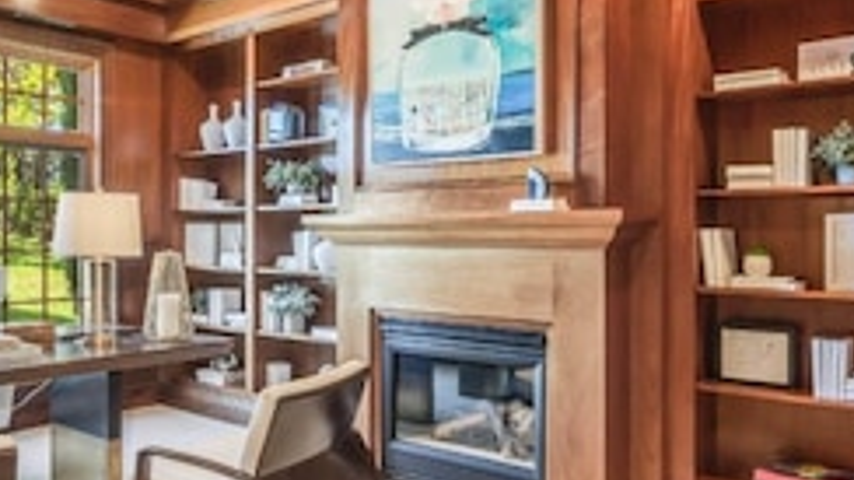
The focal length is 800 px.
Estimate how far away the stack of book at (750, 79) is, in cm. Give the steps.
Endpoints: (711, 83), (788, 75)
Actual size ≈ 30.1 cm
Size in pixels = √((788 − 711)² + (83 − 75)²) = 77 px
Distance from the camera = focal length × actual size ÷ size in pixels = 800 × 30.1 ÷ 77 = 312.7 cm
